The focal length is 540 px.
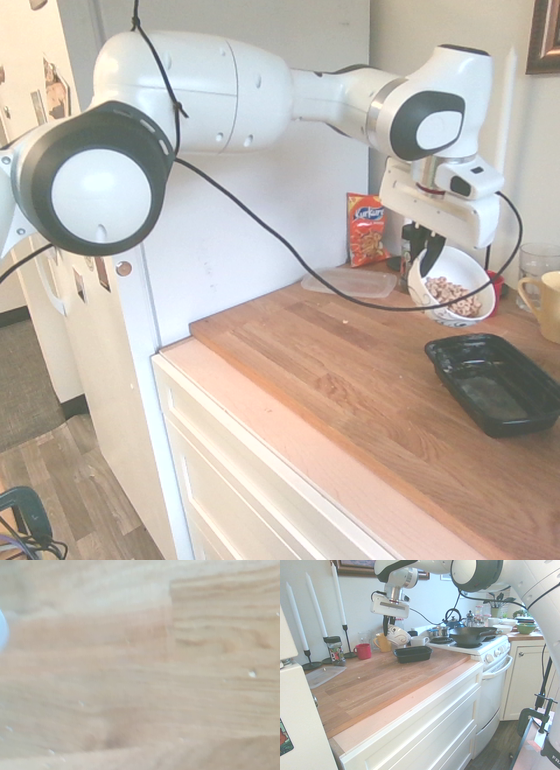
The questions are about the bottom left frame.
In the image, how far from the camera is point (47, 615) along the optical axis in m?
0.349

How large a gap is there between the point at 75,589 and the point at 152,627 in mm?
57

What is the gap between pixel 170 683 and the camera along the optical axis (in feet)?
1.054

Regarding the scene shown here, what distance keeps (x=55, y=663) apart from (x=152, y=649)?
63 mm

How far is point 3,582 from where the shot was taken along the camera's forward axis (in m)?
0.362

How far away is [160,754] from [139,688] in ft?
0.133

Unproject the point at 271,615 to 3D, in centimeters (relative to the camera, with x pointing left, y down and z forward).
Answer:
(-7.6, -2.9, 30.8)

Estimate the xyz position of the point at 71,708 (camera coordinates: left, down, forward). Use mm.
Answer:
(42, 26, 338)

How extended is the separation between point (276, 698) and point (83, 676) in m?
0.117

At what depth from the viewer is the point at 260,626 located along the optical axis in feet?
1.013

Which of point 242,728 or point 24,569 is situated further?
point 24,569

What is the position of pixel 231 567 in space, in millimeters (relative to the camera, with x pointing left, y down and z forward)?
(-54, -58, 317)

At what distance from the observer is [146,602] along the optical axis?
33.0 centimetres

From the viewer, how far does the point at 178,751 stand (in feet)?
1.037

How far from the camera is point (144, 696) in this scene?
325 mm

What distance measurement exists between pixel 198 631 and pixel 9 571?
0.433 ft

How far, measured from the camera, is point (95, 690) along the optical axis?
1.098 feet

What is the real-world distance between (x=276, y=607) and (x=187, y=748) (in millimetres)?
97

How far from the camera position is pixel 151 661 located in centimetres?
32.6
